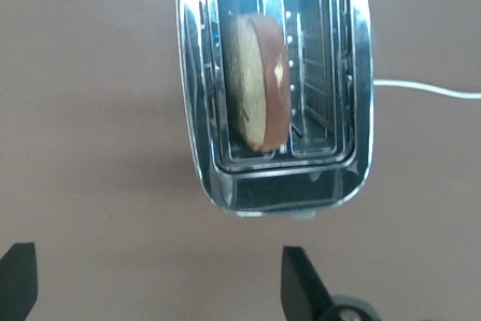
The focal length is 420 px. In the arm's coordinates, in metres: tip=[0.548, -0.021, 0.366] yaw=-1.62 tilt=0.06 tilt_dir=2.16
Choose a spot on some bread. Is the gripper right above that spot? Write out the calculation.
Bread: pixel (254, 47)
Where the gripper would land: (186, 139)
Error right in the picture: about 0.051 m
Error up in the picture: about 0.078 m
Picture right, in the arm's axes = (cos(yaw), sin(yaw)) = (cos(-1.62), sin(-1.62)) = (-0.049, -0.999)
Picture up, in the arm's axes = (-sin(yaw), cos(yaw)) = (0.999, -0.049)
Move = error right * picture right + error up * picture up = 0.051 * (-0.049, -0.999) + 0.078 * (0.999, -0.049) = (0.075, -0.055) m
Goal = tip + move = (0.548, -0.021) + (0.075, -0.055) = (0.623, -0.076) m
Distance to move = sqrt(0.075^2 + (-0.055)^2) = 0.093 m
Lined up (within 0.02 m)? 0.093 >= 0.02, so no
